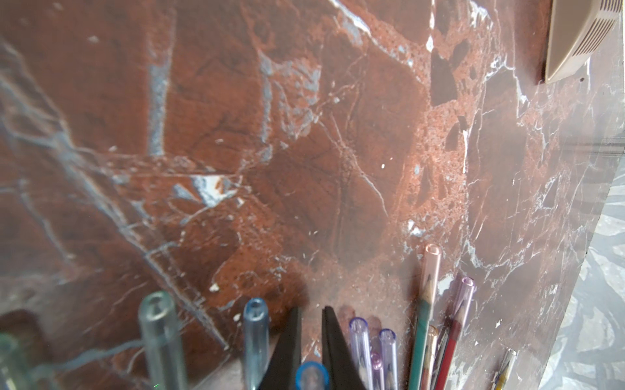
Prompt: What is the Euclidean distance from the gripper fingertips to the short translucent blue cap at [312, 375], in centimeters? Roughly is fine.
Response: 3 centimetres

